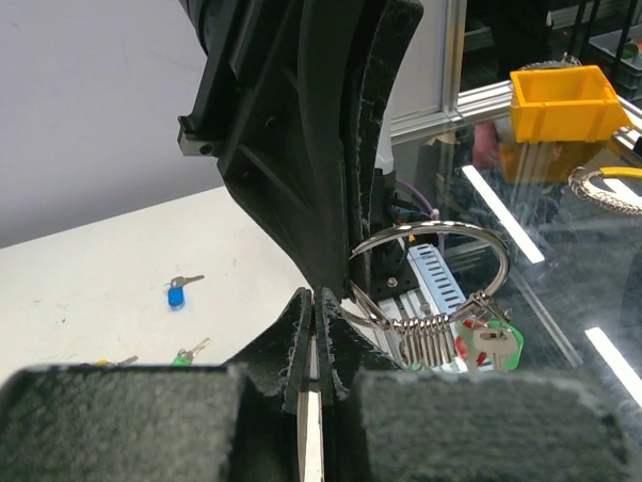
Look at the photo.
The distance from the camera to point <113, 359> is 0.566 m.
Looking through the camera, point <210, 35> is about 0.188 m away.
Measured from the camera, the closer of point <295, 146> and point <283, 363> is point <283, 363>.
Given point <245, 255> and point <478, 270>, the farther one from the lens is point <245, 255>.
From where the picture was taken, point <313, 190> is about 0.168 m away.
